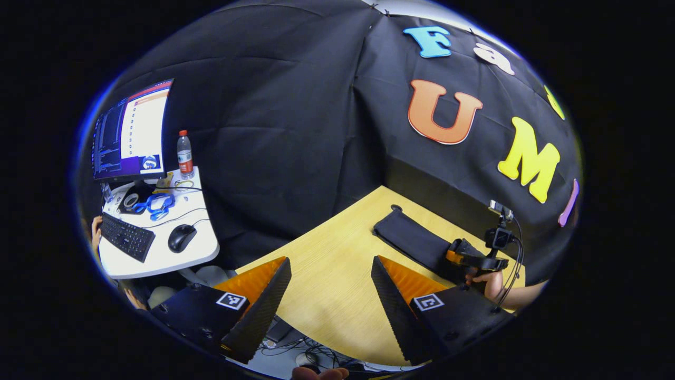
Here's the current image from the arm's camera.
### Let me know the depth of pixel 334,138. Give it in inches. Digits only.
29.5

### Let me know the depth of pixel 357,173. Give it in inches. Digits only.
34.8

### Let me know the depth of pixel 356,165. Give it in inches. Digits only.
33.9

